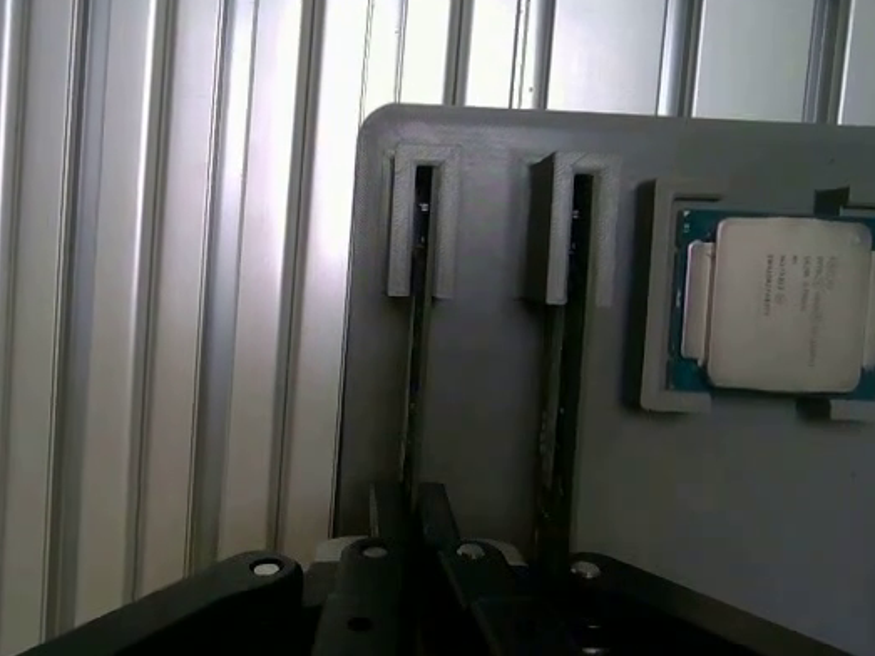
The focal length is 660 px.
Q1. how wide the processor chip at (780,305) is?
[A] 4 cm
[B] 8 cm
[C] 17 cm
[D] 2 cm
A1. A

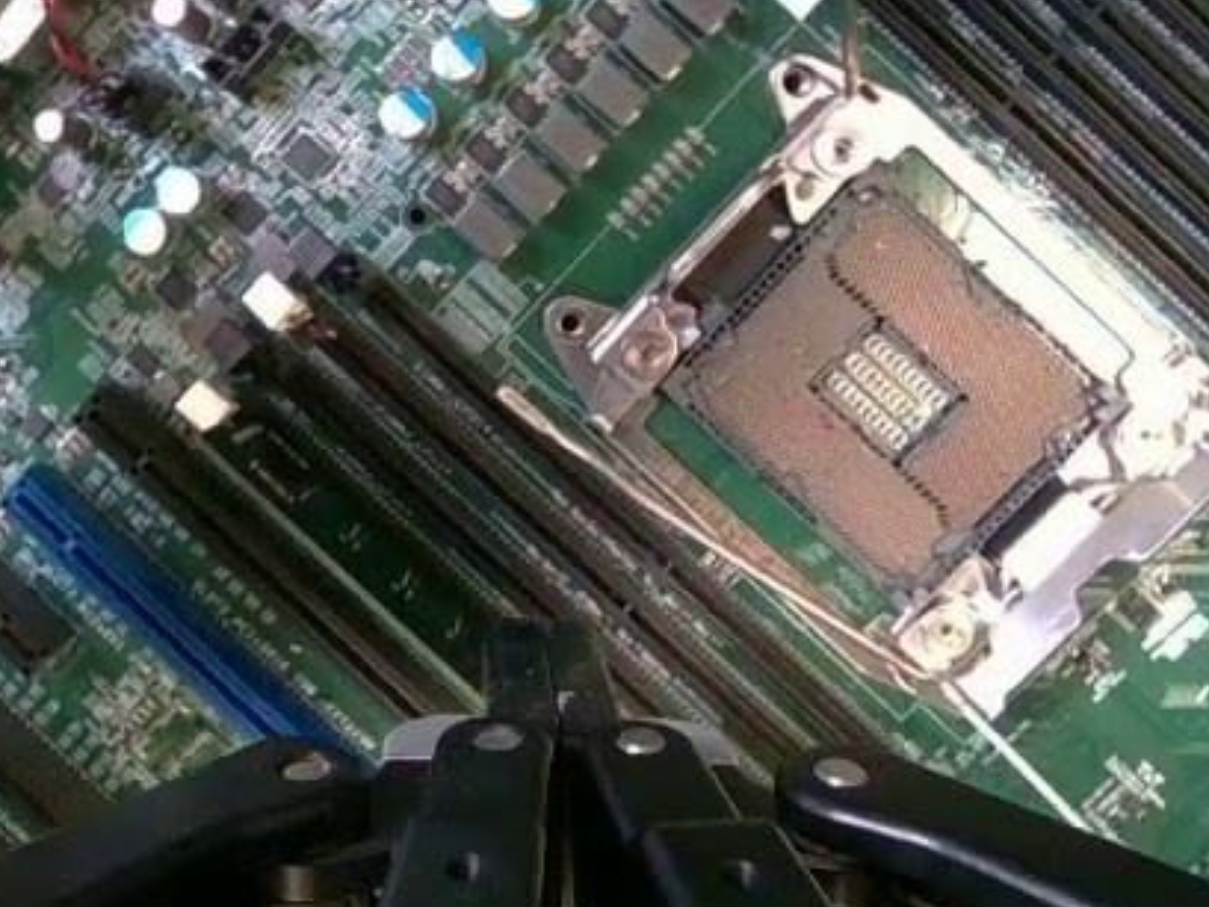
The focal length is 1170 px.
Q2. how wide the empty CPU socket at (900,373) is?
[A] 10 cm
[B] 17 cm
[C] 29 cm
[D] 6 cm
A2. D

